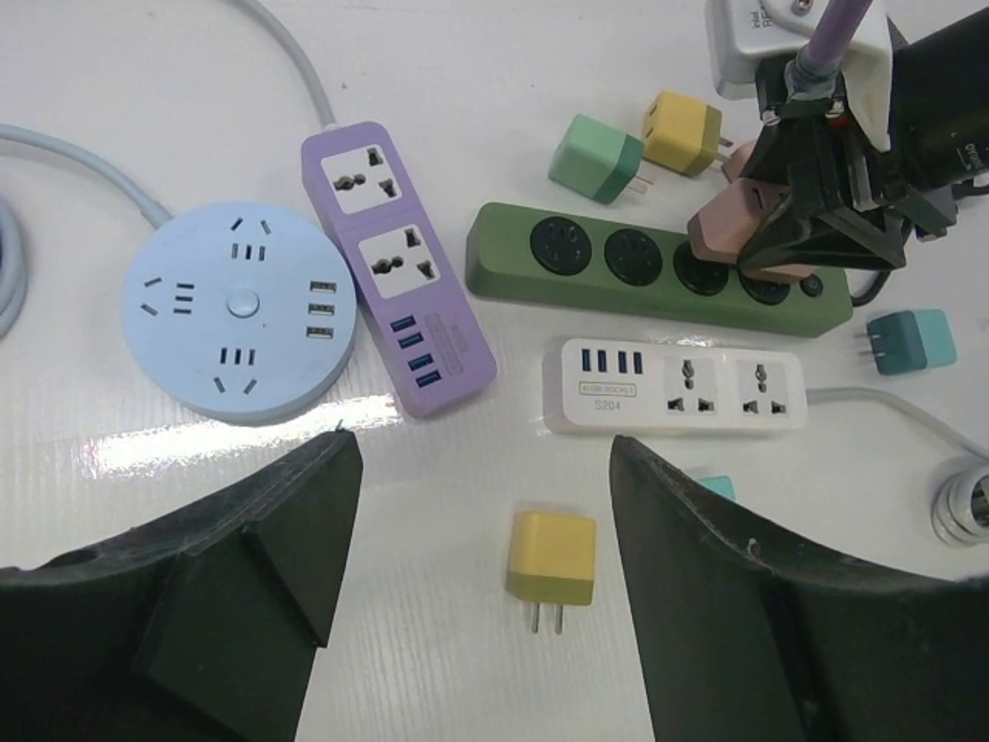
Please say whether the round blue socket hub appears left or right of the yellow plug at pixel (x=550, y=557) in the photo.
Left.
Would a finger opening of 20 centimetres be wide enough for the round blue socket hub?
Yes.
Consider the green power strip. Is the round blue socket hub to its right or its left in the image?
Left.
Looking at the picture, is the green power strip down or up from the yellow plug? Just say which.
Up.
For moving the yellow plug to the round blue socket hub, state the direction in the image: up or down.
Up.
